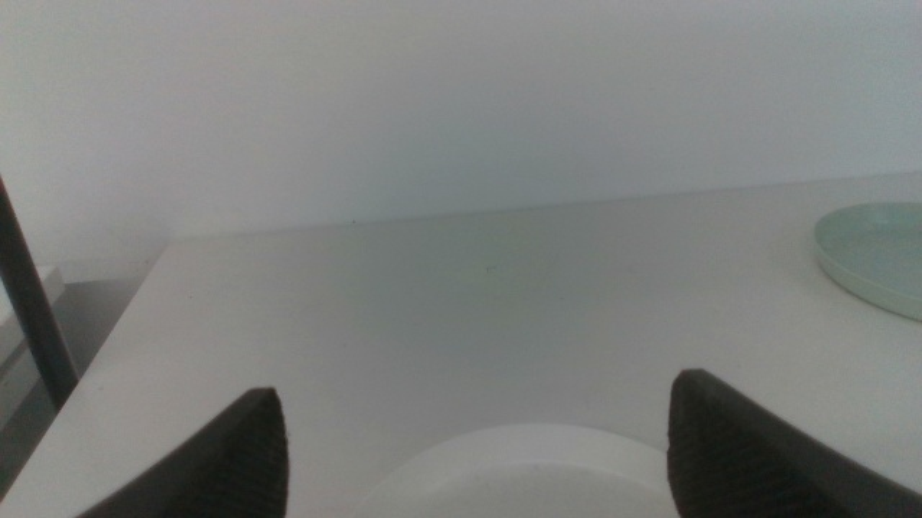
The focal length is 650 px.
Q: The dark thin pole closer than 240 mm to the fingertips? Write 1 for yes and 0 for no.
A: 0
